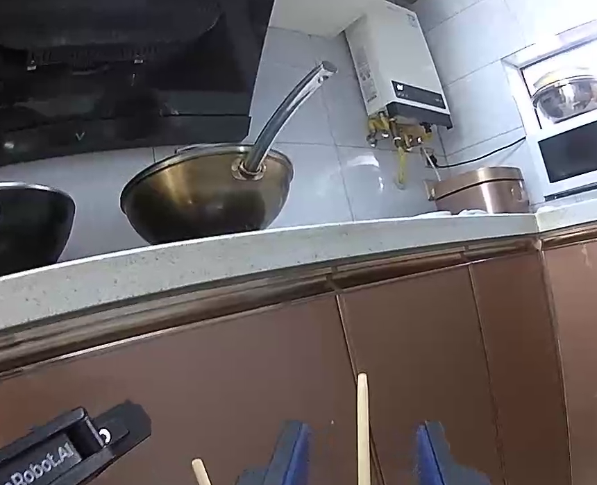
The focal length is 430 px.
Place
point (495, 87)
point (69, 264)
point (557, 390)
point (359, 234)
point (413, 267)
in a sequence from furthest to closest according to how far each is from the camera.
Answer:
point (495, 87), point (557, 390), point (413, 267), point (359, 234), point (69, 264)

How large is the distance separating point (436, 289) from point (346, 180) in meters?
0.779

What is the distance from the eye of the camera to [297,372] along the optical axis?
45.5cm

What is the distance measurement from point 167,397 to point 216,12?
84.7 cm

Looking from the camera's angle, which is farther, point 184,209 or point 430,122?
point 430,122

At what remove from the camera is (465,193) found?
4.215 ft

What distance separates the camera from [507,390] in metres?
0.669

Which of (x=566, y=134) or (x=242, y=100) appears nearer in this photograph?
(x=242, y=100)

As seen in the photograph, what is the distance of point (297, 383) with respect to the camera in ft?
1.483

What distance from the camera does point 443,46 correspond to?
1.596 m

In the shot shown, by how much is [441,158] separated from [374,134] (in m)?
0.356

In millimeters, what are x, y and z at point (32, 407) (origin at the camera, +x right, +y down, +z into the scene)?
(-240, 128, 302)

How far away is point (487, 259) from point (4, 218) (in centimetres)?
78.0

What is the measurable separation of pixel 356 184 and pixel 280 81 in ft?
1.376

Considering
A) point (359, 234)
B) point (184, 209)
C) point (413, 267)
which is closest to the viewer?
point (359, 234)

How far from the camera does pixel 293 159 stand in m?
1.252

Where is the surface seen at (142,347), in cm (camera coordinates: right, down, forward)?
(-14.9, 9.2, 37.3)

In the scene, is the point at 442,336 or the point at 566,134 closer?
the point at 442,336

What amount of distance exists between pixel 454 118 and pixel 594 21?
698mm

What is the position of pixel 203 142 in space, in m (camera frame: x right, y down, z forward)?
(-0.246, -0.262, 1.064)

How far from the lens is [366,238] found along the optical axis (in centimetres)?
54.6

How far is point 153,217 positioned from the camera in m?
0.688

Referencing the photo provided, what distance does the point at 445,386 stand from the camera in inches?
22.89
